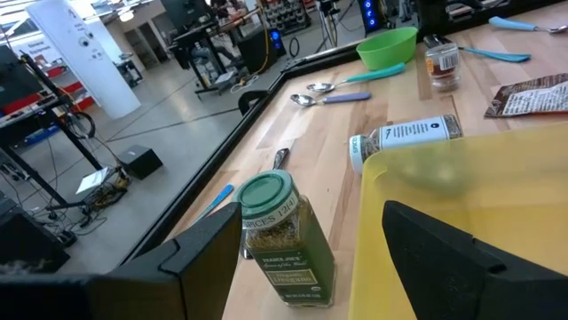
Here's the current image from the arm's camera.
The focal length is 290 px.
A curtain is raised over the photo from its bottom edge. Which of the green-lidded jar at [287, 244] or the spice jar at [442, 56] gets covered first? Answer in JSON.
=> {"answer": "the green-lidded jar"}
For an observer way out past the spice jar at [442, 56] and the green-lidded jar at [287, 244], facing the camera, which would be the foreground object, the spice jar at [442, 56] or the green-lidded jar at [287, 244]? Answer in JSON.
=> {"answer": "the spice jar"}
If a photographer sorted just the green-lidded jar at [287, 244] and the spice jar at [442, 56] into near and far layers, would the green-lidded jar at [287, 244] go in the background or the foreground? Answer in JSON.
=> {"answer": "the foreground"}
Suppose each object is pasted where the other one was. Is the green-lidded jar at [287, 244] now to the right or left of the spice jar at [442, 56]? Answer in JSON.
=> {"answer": "right"}
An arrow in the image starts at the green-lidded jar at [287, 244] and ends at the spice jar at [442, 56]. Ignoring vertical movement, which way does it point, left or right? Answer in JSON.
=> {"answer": "right"}
